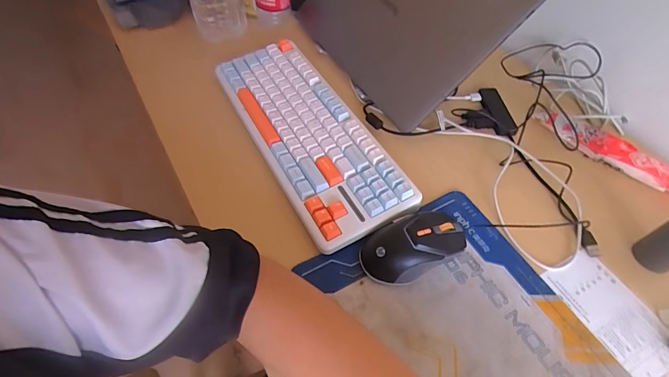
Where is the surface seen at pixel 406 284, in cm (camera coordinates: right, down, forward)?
(7.6, 10.2, 38.9)

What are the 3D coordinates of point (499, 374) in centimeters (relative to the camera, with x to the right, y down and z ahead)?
(15.5, 17.4, 34.3)

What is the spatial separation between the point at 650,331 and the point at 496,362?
17.3cm

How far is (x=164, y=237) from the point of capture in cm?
27.8

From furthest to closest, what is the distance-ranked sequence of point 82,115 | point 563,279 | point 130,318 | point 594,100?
1. point 82,115
2. point 594,100
3. point 563,279
4. point 130,318

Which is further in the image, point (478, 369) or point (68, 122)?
point (68, 122)

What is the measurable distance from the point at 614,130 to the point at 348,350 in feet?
1.72

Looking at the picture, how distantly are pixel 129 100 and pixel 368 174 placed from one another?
122.5cm

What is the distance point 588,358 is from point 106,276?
42.6cm

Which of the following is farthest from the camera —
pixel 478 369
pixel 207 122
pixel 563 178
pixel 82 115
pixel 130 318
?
pixel 82 115

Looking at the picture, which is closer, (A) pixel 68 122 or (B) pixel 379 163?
(B) pixel 379 163

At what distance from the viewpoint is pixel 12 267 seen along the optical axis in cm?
20.4

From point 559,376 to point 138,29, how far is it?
0.83 metres

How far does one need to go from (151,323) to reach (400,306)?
0.766 feet

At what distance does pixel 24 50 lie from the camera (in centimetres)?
129.7

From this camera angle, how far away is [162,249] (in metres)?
0.28

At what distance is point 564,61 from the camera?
572mm

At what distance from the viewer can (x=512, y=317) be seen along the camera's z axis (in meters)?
0.38

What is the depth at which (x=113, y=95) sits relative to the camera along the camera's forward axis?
1.33 m

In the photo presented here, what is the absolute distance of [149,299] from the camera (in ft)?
0.84

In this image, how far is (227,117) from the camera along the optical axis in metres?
0.79

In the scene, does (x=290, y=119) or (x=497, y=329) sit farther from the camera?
(x=290, y=119)

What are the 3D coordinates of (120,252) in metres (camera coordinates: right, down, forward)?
(-0.151, 0.045, 0.258)
